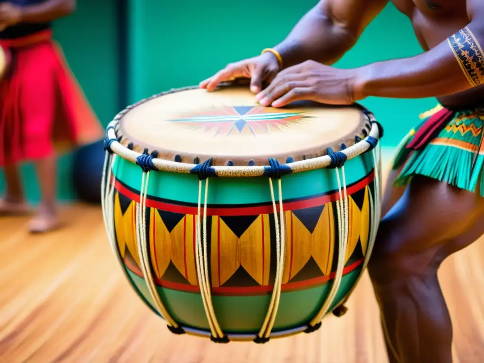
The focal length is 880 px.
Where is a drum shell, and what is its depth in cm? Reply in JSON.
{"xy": [244, 243], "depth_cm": 138.9}
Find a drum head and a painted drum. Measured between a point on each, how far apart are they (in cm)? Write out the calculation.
Drum head: at (236, 126), depth ≈ 146.0 cm
Painted drum: at (241, 208), depth ≈ 137.6 cm
Gap in the image plane ≈ 13.3 cm
Depth gap = 146.0 - 137.6 = 8.4 cm
Total distance = √(gap in the image plane² + depth gap²) = √(13.3² + 8.4²) = 15.7 cm
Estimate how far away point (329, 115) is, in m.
1.524
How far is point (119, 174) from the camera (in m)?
1.493
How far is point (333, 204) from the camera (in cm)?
142.0
